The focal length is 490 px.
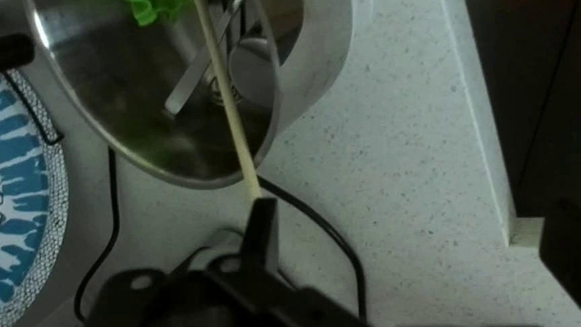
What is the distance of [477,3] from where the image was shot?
0.32 m

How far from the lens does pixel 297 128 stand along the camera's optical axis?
36.7cm

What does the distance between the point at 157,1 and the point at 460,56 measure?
18.7cm

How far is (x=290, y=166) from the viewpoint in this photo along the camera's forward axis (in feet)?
1.28

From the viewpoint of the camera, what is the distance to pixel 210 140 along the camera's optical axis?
1.090 ft

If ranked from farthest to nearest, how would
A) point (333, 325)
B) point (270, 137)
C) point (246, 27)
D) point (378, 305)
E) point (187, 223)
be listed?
point (187, 223), point (378, 305), point (246, 27), point (270, 137), point (333, 325)

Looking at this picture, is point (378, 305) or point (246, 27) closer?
point (246, 27)

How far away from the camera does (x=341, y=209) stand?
385 millimetres

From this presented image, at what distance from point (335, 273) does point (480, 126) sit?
7.67 inches

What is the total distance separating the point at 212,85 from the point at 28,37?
0.15 m

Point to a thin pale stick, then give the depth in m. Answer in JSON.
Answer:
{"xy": [222, 75], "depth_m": 0.275}

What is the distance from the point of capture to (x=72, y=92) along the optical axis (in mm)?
311

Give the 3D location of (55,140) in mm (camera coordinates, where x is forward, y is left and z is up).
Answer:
(536, 248, 25)

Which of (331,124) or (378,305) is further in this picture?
(378,305)

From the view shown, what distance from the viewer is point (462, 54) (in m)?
0.28

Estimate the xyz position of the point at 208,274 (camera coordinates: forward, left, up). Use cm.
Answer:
(11.3, 1.8, -2.5)

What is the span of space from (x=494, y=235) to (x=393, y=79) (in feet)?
0.41

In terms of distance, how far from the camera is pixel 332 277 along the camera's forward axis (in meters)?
0.43
